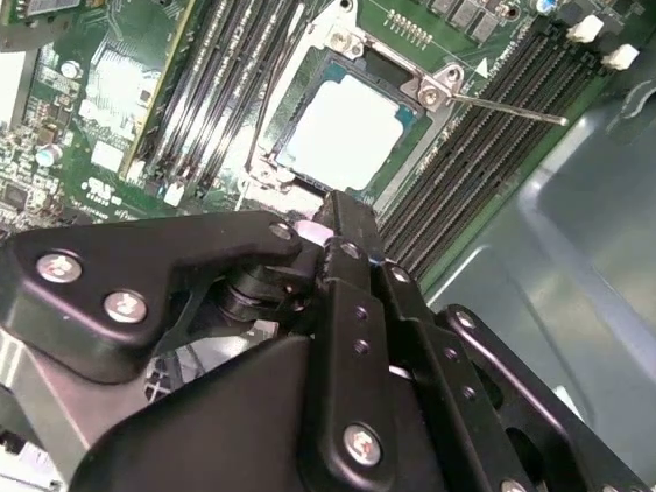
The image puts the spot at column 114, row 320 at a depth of 65 mm.
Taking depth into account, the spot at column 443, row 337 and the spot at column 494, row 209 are 163 mm apart.
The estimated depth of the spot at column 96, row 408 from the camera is 63 mm.
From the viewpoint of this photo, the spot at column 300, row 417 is 71 mm away.
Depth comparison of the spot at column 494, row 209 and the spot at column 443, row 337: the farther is the spot at column 494, row 209.
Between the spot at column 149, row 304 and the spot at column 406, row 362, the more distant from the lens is the spot at column 406, row 362.
